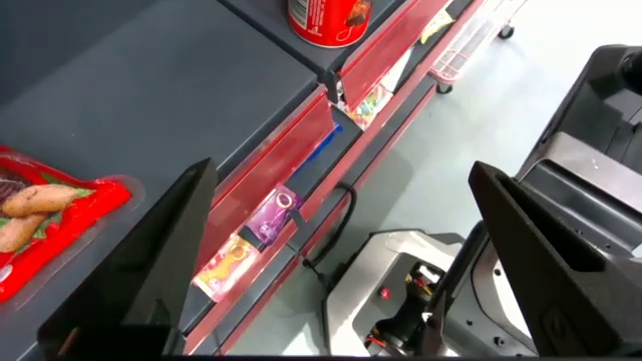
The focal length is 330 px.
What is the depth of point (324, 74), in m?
0.255
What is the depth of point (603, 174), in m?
0.400
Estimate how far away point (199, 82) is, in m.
0.238
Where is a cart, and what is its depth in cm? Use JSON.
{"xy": [489, 25], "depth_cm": 145.4}
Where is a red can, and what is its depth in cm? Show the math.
Location: (328, 21)
Edge pixels: (290, 24), (367, 24)
Size in the image = 367 - 290 = 77 px
Physical size: about 6.0 cm
Distance = focal length * physical size / size in the image = 330 * 6.0 / 77 = 25.7 cm
